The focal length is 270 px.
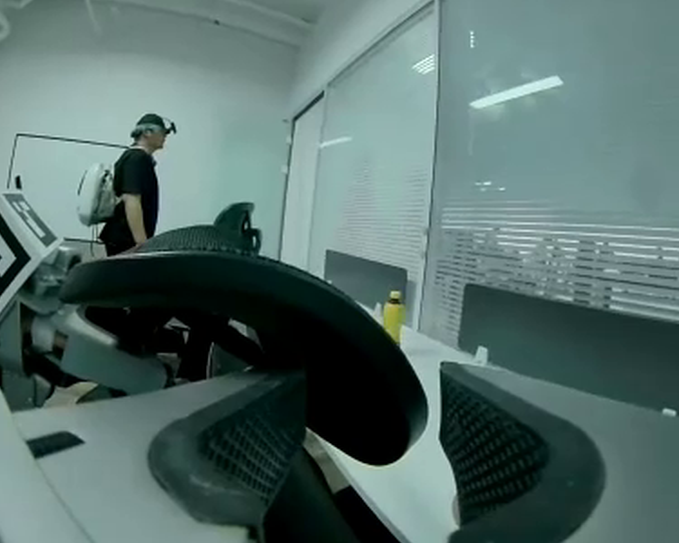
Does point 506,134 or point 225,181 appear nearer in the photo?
point 506,134

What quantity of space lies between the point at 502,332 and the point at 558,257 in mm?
287

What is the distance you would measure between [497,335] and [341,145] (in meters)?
1.540

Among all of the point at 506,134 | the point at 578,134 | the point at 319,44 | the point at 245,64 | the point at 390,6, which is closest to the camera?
the point at 578,134

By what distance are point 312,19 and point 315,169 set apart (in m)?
2.062

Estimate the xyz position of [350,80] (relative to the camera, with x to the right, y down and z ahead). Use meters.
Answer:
(0.057, -1.373, 1.681)

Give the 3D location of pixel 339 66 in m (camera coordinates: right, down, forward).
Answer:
(-0.029, -1.624, 1.807)

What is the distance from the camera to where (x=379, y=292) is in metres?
1.332

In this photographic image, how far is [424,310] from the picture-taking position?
1.097 meters

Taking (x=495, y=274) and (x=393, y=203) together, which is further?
(x=393, y=203)

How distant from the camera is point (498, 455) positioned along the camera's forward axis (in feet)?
0.217

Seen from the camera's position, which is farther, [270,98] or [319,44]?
[270,98]

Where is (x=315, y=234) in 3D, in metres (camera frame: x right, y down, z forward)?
(-0.183, -0.281, 2.083)

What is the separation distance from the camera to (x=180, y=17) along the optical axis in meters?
2.124

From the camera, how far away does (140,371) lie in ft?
0.528

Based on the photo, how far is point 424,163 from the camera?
108.4 centimetres

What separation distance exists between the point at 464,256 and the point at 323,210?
1.258 meters

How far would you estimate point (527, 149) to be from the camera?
67.8 cm

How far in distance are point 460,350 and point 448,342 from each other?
0.071 meters

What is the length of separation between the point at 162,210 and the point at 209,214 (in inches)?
19.30

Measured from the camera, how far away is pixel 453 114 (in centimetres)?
92.8

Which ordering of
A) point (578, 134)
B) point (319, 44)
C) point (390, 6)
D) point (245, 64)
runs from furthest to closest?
point (245, 64) → point (319, 44) → point (390, 6) → point (578, 134)

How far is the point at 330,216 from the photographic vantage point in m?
1.871
